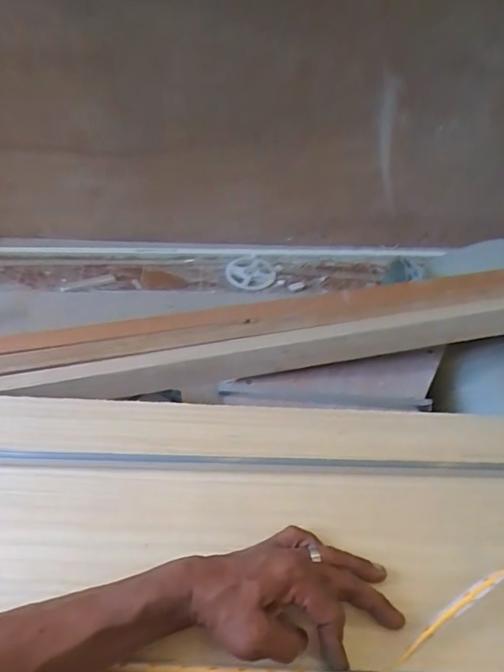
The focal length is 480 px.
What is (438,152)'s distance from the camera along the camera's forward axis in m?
1.14

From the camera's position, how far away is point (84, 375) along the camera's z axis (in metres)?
0.59

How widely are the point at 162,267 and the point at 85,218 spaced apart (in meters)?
0.27

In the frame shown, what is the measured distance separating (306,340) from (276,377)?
6.5cm

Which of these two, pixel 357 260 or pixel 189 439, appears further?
pixel 357 260

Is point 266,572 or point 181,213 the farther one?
point 181,213

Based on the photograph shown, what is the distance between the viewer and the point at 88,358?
623mm

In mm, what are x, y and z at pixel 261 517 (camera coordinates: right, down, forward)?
(10, 177, 465)

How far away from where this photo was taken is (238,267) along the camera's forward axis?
1.18 m

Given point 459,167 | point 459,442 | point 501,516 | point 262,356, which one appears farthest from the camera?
point 459,167

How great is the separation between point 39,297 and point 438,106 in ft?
3.29

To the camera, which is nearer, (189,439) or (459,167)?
(189,439)

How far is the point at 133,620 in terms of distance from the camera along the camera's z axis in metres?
0.34

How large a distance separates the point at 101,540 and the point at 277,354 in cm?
29.2

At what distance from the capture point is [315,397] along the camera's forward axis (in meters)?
0.61

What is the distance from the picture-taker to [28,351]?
2.098 ft

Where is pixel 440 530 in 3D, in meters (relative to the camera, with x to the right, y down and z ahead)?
(0.183, 0.189, 0.462)

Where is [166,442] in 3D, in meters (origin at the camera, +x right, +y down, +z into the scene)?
(-0.095, 0.118, 0.529)

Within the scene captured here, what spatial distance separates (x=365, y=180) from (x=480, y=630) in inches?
42.89

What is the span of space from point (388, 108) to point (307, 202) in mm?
322

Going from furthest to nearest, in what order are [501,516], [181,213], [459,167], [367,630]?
[181,213]
[459,167]
[501,516]
[367,630]

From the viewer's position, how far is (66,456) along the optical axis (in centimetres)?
49.4

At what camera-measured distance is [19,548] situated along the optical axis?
1.416 feet
